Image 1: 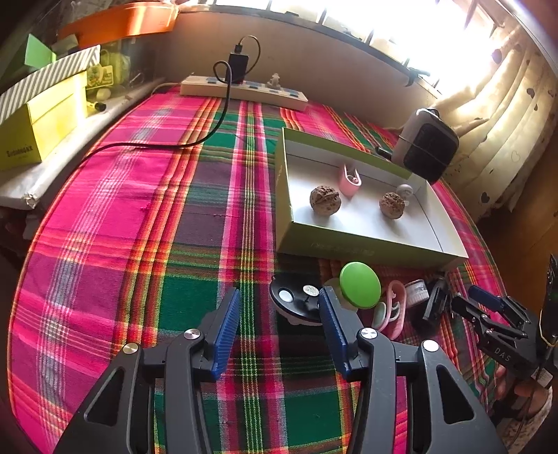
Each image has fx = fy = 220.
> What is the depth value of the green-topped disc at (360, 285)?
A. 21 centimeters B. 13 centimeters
B.
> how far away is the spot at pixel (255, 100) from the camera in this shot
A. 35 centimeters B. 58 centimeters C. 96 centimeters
A.
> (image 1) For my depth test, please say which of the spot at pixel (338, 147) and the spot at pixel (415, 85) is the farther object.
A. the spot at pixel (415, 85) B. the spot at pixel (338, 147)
A.
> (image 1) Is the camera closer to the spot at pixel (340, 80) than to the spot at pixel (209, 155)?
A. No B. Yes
A.
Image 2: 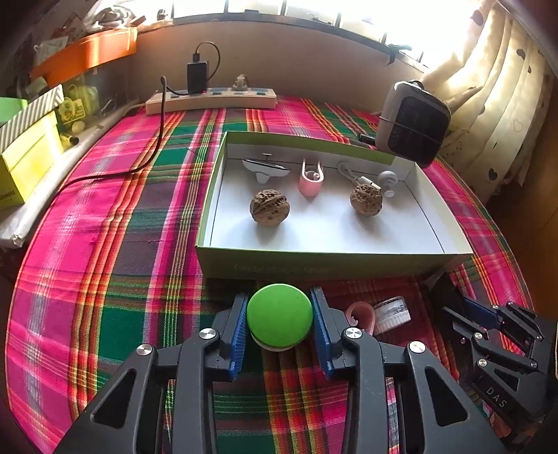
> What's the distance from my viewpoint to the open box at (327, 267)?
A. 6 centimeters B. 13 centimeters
B.
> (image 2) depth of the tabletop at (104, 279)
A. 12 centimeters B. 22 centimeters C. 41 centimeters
A.
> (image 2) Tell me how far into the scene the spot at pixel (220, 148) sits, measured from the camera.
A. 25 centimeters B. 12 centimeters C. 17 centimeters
C.
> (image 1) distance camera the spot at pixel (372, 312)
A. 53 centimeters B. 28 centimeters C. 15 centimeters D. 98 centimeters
C.
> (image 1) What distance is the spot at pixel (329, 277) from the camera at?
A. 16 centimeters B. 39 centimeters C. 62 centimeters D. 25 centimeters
A.
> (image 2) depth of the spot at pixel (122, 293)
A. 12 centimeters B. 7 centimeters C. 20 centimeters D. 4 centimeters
A.
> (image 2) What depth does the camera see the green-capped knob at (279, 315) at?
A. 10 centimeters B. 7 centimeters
A.
